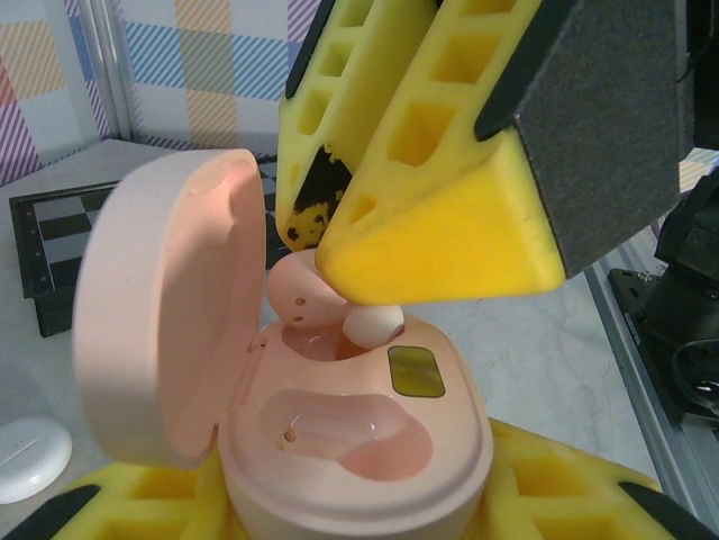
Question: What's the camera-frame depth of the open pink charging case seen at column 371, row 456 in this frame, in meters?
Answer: The depth is 0.060 m.

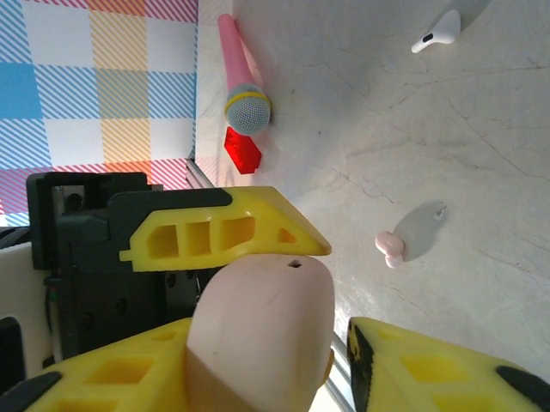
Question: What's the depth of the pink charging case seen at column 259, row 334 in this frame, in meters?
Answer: The depth is 0.078 m.

